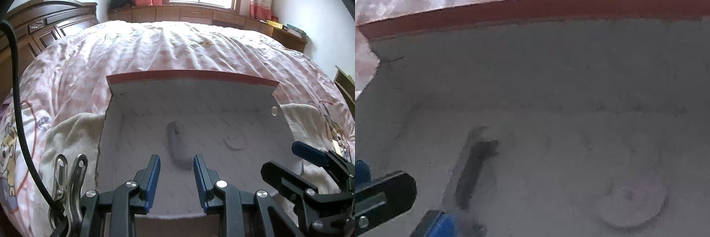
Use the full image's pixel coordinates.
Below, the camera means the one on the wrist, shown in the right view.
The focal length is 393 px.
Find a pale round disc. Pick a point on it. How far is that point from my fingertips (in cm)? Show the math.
Where the fingertips would meet: pixel (586, 220), depth: about 12.9 cm
Pale round disc: pixel (633, 201), depth: about 20.5 cm
Ahead = object depth - fingertip depth = 20.5 - 12.9 = 7.6 cm
Right of the fingertips: about 2.6 cm
Down from the fingertips: about 1.1 cm
Straight-line distance = sqrt(ahead^2 + right^2 + down^2) = sqrt(7.6^2 + 2.6^2 + 1.1^2) = 8.1 cm
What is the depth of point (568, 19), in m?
0.196
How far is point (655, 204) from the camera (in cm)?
20.0
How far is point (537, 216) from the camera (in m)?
0.216
